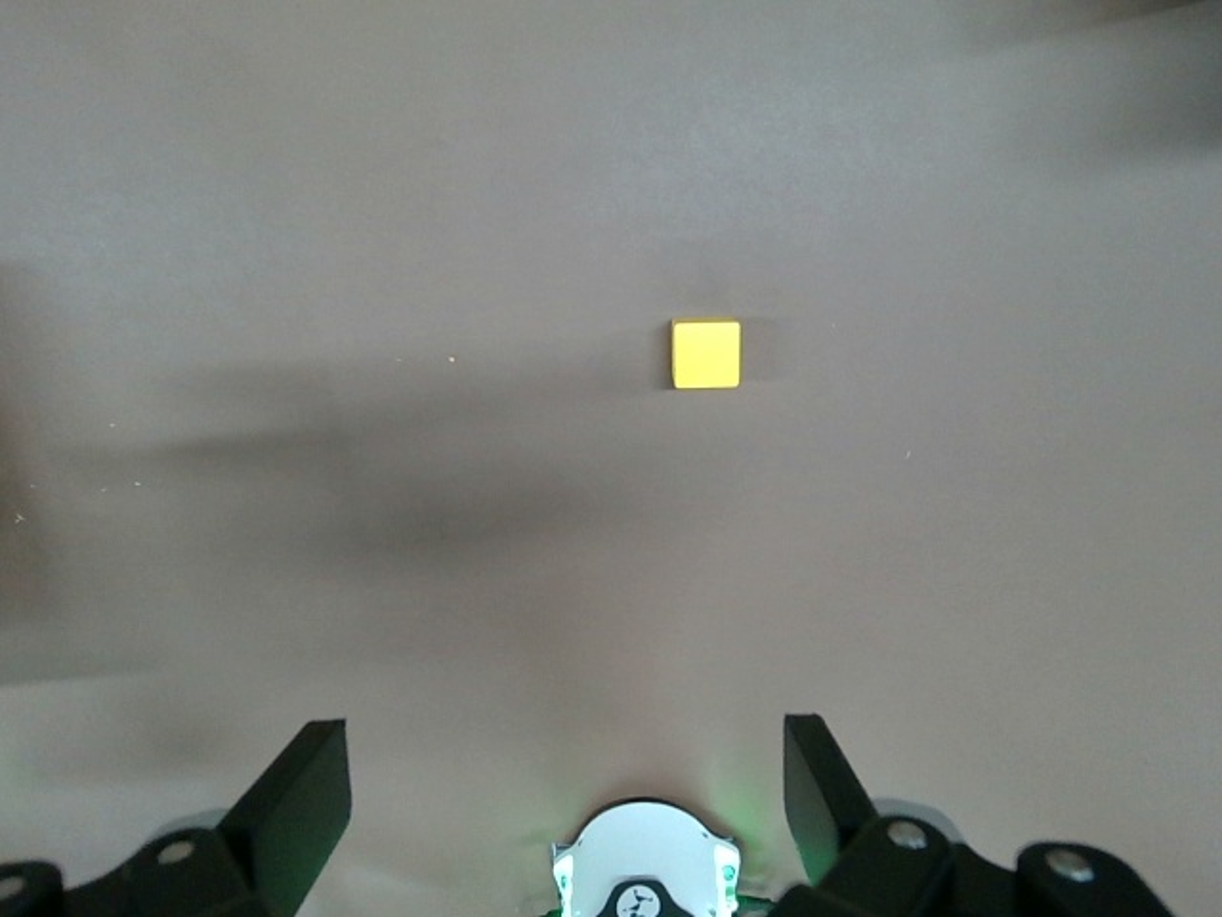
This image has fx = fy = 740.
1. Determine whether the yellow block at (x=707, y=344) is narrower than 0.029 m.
nope
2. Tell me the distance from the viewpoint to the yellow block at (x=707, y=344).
Approximately 0.561 m.
